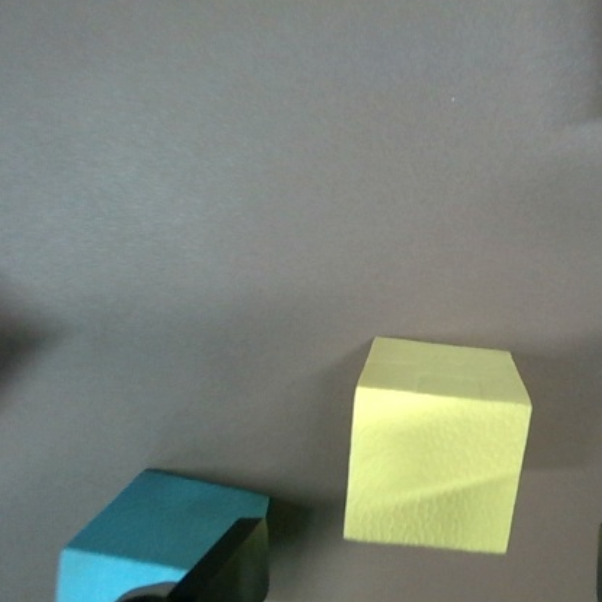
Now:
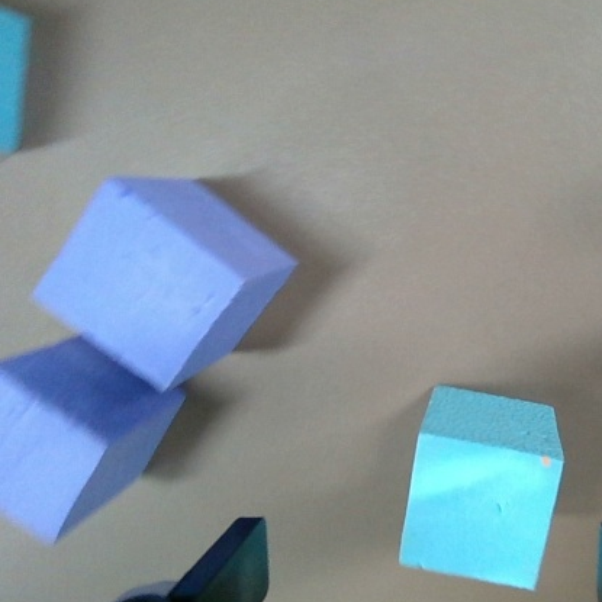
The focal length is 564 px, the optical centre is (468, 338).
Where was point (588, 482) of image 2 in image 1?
[311, 570]
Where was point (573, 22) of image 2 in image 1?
[277, 113]
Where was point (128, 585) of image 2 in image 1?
out of view
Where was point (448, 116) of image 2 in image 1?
[146, 197]
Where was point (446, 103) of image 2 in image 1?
[142, 183]
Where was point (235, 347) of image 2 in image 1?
out of view
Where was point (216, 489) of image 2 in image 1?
out of view
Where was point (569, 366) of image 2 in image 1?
[286, 458]
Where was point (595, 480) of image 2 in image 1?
[318, 569]
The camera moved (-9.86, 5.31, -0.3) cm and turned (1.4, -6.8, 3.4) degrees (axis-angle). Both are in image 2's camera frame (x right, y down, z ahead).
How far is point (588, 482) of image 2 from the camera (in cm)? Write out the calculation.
Match in image 1: (311, 570)
Lens distortion: small
Without the rotation = (311, 570) rotated by (-1.4, 6.8, -3.4) degrees = (394, 587)
Shift in x = 394 − 588 = -194 px
Pixels from centre = 394 − 468 = -74 px
Depth = (focal length × move right − pixels from centre × move ahead) ÷ shift = (564 × (-9.86) − (-74) × (-0.3)) ÷ (-194) = (-5561.04 − 22.2) ÷ (-194) = -5583.24 ÷ (-194) = 28.8 cm
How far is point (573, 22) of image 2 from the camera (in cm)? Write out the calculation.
Match in image 1: (277, 113)
Lens distortion: small
Without the rotation = (277, 113) rotated by (-1.4, 6.8, -3.4) degrees = (338, 145)
Shift in x = 338 − 573 = -235 px
Pixels from centre = 338 − 468 = -130 px
Depth = (focal length × move right − pixels from centre × move ahead) ÷ shift = (564 × (-9.86) − (-130) × (-0.3)) ÷ (-235) = (-5561.04 − 39) ÷ (-235) = -5600.04 ÷ (-235) = 23.8 cm
